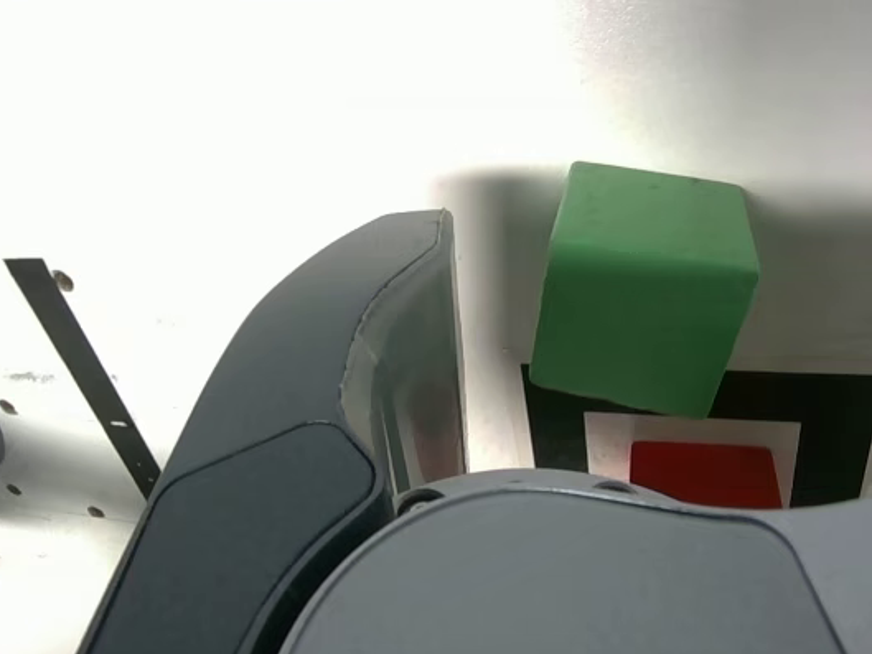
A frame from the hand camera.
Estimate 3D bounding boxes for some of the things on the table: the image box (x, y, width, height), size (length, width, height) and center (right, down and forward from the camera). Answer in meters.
green block: [531, 163, 227, 254], [0.040, 0.039, 0.040], [0.047, -0.011, 0.149] m

